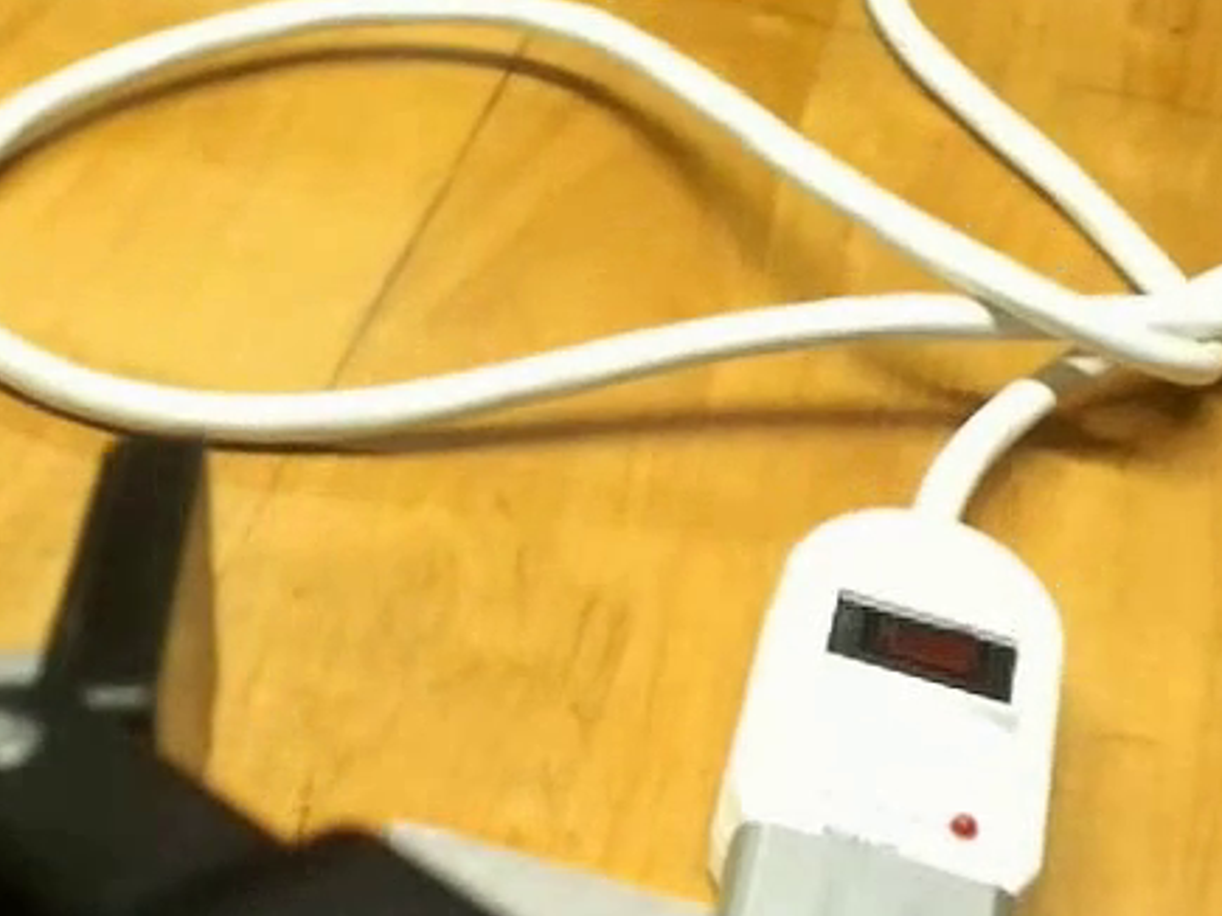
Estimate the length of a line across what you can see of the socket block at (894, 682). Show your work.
True size: about 5.3 cm
Edges: (745, 682), (1063, 682)
Size in pixels = 1063 - 745 = 318 px
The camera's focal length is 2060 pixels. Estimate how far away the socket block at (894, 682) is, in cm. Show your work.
Distance = focal length * true size / size in pixels = 2060 * 5.3 / 318 = 34.3 cm
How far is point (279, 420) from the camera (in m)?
0.417
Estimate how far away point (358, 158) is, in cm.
49.6
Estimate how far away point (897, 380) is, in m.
0.449
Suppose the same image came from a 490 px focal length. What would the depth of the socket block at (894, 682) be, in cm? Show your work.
Distance = focal length * true size / size in pixels = 490 * 5.3 / 318 = 8.2 cm
